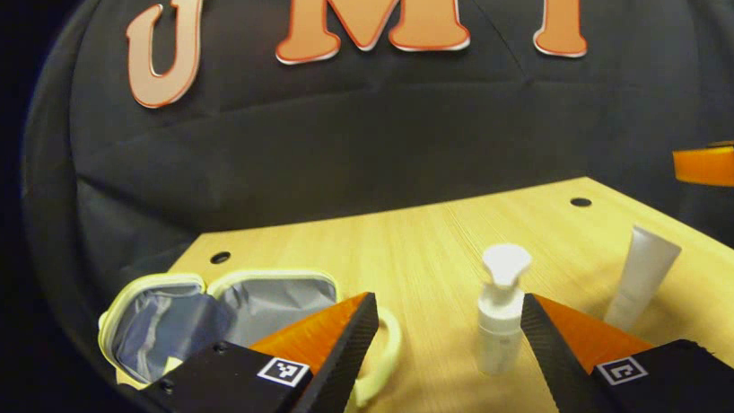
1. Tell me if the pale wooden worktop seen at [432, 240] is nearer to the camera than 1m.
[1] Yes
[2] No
[1] Yes
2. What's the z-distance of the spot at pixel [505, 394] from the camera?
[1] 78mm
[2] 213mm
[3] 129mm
[2] 213mm
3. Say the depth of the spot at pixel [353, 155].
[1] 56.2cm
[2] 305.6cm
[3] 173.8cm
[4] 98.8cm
[1] 56.2cm
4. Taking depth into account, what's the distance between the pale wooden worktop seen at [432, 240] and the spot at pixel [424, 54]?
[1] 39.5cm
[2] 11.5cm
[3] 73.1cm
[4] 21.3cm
[1] 39.5cm
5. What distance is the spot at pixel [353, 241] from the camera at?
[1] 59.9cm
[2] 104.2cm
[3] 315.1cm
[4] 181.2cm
[1] 59.9cm
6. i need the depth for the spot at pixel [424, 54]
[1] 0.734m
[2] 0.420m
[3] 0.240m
[2] 0.420m
